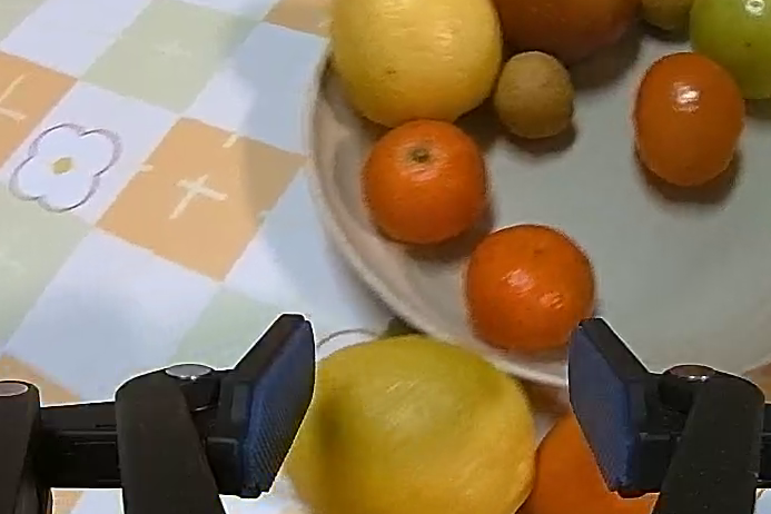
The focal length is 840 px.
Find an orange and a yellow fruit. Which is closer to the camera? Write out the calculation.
Orange: at (531, 283), depth ≈ 22.0 cm
Yellow fruit: at (413, 22), depth ≈ 25.4 cm
Comparison: 22.0 < 25.4
Answer: orange
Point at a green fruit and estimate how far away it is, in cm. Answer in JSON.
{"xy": [753, 17], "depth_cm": 26.6}
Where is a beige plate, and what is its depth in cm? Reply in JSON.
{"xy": [734, 273], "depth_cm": 24.7}
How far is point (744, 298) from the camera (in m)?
0.24
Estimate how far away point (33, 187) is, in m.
0.29
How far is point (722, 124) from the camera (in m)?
0.25
